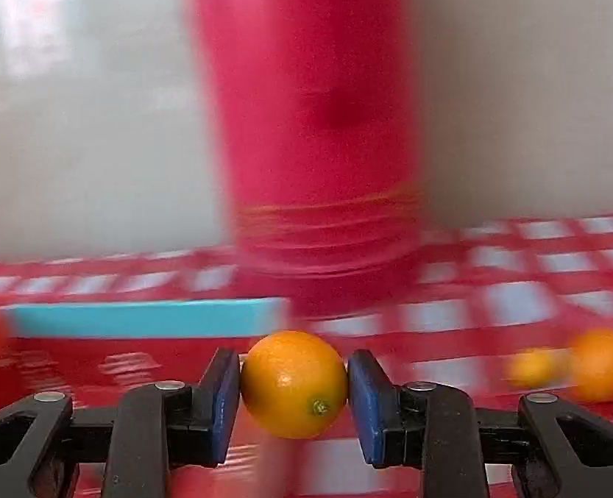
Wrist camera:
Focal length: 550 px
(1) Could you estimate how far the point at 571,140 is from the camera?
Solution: The point at 571,140 sits about 43.9 cm away.
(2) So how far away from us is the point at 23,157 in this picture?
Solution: The camera is 49.3 cm from the point at 23,157.
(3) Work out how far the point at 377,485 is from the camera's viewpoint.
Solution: 22.5 cm.
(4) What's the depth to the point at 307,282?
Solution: The point at 307,282 sits about 34.5 cm away.
